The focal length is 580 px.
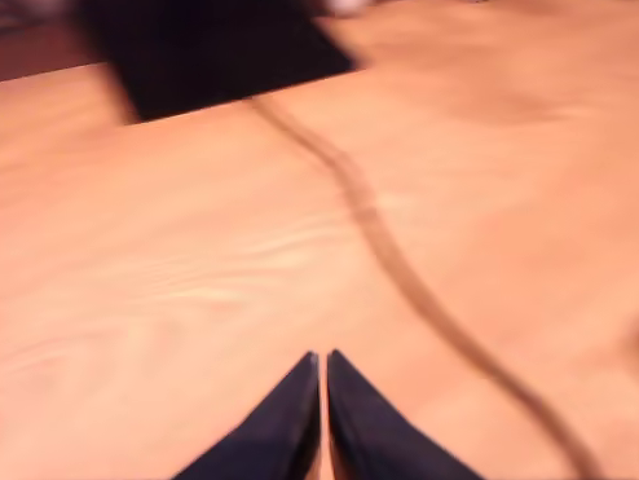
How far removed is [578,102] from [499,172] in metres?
0.113

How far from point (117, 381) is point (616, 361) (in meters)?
0.237

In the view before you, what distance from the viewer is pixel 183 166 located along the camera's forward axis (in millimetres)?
366

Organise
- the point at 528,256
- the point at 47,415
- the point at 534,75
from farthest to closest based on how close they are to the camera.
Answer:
the point at 534,75 > the point at 528,256 > the point at 47,415

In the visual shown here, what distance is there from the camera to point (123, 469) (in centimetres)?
23.6

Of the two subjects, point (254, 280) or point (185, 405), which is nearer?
point (185, 405)

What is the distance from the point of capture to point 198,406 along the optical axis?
0.844 ft

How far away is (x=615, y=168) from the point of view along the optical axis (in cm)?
39.0

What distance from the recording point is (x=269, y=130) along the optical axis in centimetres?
39.7

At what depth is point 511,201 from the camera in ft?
1.189

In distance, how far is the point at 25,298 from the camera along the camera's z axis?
0.953 ft

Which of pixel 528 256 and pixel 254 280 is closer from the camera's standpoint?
pixel 254 280

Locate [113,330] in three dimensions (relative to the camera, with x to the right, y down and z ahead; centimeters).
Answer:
(-10.0, 4.4, 28.1)

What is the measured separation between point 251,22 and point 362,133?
0.161 m

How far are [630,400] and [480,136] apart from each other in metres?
0.200

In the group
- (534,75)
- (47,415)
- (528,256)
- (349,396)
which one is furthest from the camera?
(534,75)

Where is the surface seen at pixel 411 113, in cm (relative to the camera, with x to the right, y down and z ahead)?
(6.6, -9.1, 42.0)

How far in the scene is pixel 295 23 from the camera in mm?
489

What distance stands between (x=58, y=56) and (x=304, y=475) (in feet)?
1.419

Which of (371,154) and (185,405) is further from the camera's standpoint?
(371,154)

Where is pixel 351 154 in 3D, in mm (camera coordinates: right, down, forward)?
(21, -56, 385)

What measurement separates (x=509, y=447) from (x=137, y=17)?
0.420 metres

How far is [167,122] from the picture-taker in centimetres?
39.6
